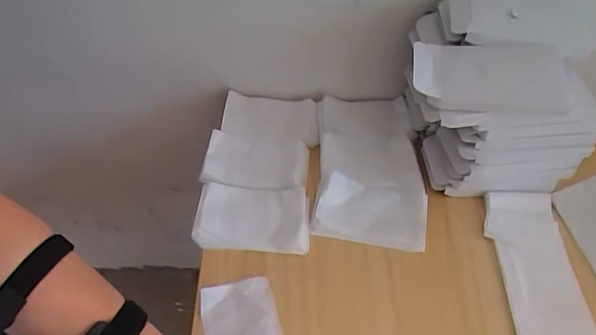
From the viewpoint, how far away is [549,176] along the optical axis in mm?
588

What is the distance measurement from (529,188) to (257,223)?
32.8cm

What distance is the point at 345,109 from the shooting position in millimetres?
689

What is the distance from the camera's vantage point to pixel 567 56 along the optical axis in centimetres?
54.2

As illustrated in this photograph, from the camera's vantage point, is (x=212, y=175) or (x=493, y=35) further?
(x=212, y=175)

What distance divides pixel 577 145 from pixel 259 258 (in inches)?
14.79

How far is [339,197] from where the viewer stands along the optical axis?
0.600 m

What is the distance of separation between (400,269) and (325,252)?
0.085 meters

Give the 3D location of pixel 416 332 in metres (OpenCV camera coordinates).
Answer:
(0.124, 0.173, 0.525)

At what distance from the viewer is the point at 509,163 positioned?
572 millimetres

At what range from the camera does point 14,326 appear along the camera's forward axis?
1.092ft

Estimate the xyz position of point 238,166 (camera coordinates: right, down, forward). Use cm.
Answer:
(-7.4, -0.1, 61.9)

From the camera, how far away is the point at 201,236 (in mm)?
570

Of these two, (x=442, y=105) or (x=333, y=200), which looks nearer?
(x=442, y=105)

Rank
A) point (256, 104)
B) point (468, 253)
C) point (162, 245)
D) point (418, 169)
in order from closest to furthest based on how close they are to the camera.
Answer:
1. point (468, 253)
2. point (418, 169)
3. point (256, 104)
4. point (162, 245)

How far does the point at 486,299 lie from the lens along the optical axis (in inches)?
20.88

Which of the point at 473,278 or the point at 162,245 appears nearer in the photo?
the point at 473,278

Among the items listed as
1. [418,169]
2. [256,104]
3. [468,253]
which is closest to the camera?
[468,253]

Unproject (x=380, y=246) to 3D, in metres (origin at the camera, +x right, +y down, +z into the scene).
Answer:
(0.095, 0.091, 0.572)

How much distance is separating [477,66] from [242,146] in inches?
11.47

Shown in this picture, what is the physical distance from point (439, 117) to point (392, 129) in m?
0.158

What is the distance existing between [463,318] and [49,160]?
0.761m

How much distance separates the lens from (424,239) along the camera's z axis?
22.48 inches
